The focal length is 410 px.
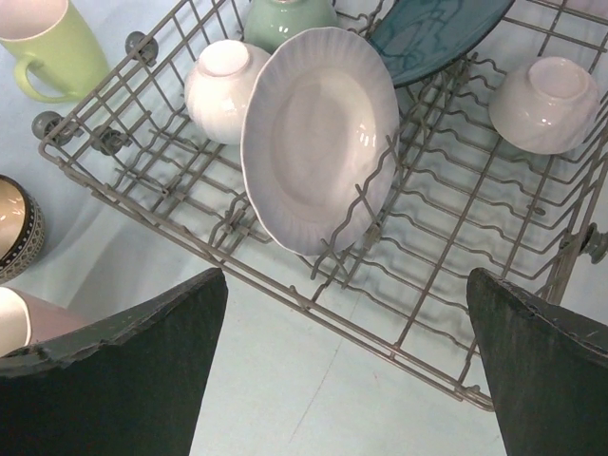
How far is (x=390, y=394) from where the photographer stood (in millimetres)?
348

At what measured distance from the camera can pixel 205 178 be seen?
454mm

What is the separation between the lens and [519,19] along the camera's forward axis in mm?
498

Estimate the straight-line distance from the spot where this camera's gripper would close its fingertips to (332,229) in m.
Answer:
0.207

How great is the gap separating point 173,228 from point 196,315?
26.3cm

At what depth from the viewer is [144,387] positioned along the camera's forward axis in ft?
0.313

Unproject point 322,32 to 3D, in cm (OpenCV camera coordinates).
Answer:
(1.4, -14.3, 29.8)

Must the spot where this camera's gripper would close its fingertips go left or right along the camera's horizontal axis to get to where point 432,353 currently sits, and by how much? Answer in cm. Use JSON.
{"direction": "right", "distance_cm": 10.0}

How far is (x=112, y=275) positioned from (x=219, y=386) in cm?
15.8

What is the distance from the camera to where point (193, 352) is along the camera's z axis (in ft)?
0.399

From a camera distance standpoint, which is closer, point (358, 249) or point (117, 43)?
point (358, 249)

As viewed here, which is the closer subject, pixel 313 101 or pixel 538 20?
pixel 313 101

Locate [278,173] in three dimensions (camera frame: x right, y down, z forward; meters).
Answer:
(-0.018, -0.042, 0.316)

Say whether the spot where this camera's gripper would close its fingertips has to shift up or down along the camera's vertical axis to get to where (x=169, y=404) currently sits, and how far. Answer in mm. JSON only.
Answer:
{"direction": "down", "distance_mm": 27}

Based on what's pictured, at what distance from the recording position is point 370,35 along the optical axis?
0.487 metres

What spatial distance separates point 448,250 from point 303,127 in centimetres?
18.2

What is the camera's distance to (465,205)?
0.403 metres

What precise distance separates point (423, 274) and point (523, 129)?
0.601 ft

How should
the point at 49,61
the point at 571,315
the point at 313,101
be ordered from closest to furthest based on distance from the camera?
the point at 571,315 → the point at 313,101 → the point at 49,61

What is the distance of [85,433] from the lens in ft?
0.247

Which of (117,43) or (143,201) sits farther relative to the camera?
(117,43)

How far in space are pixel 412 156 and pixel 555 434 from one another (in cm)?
38.0

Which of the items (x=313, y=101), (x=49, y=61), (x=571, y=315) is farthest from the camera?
(x=49, y=61)

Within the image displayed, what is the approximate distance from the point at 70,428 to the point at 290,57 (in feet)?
0.874

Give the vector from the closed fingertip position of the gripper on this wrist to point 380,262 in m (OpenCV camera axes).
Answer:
(0.060, 0.015, 0.243)

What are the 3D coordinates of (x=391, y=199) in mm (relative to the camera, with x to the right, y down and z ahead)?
(91, -30, 416)

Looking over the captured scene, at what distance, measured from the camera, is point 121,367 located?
0.086 m
